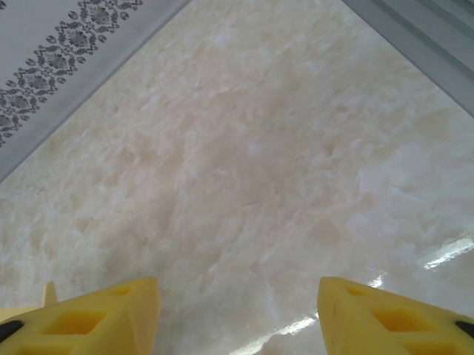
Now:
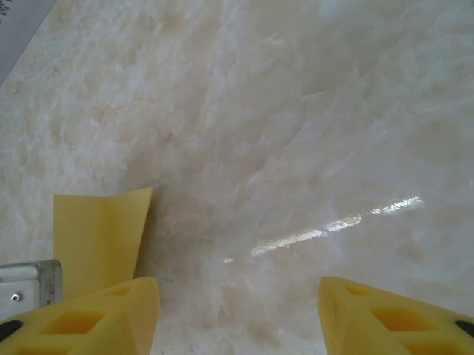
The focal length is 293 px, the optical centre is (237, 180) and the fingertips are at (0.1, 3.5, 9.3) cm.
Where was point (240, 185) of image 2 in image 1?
[202, 274]
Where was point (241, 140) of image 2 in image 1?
[202, 240]
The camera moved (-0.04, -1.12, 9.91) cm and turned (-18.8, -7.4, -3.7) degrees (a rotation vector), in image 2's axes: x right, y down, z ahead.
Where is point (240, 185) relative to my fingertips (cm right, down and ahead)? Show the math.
Same point in image 1: (202, 274)
Lens distortion: small, but the shift is too small to rely on once the turn is undone
Depth ≈ 25.7 cm
Right of the camera = (x − centre x) × depth ÷ focal length = (240 − 237) × 25.7 ÷ 293 = 0.3 cm
Down from the camera = (y − centre y) × depth ÷ focal length = (185 − 180) × 25.7 ÷ 293 = 0.4 cm
Offset = (right, down, depth) − fingertips = (0.3, 0.4, 25.7) − (0.1, 3.5, 9.3) = (0.2, -3.1, 16.4) cm
Would closing now pinch that exact spot? no
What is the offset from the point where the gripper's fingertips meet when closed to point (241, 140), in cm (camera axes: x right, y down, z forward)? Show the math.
Same point in image 1: (202, 240)
Lens distortion: small
With the camera's turn undone = (202, 240) rotated by (18.8, 7.4, 3.7) degrees = (240, 142)
Disparity in y = 142 − 140 = 2 px, too small to triangulate
Depth ≈ 25.8 cm
Right of the camera = (x − centre x) × depth ÷ focal length = (241 − 237) × 25.8 ÷ 293 = 0.4 cm
Down from the camera = (y − centre y) × depth ÷ focal length = (140 − 180) × 25.8 ÷ 293 = -3.5 cm
Offset = (right, down, depth) − fingertips = (0.4, -3.5, 25.8) − (0.1, 3.5, 9.3) = (0.3, -7.0, 16.5) cm
Would closing now pinch that exact spot? no
